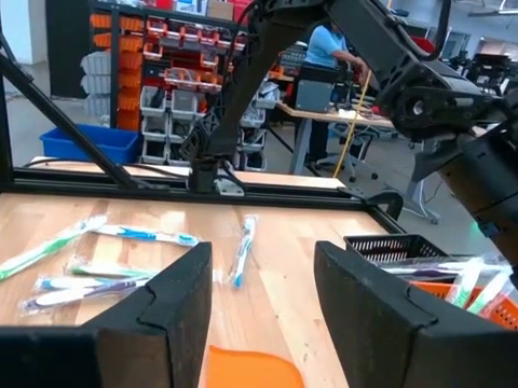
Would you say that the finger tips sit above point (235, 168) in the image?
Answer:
No.
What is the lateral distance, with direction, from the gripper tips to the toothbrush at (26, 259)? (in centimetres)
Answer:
Around 27 cm to the left.
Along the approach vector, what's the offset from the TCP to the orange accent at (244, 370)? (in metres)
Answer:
Approximately 0.17 m.
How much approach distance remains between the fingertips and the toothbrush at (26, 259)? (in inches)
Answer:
Roughly 12 in ahead of the tips.
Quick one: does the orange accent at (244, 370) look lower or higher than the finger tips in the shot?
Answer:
The orange accent at (244, 370) is lower in the shot.
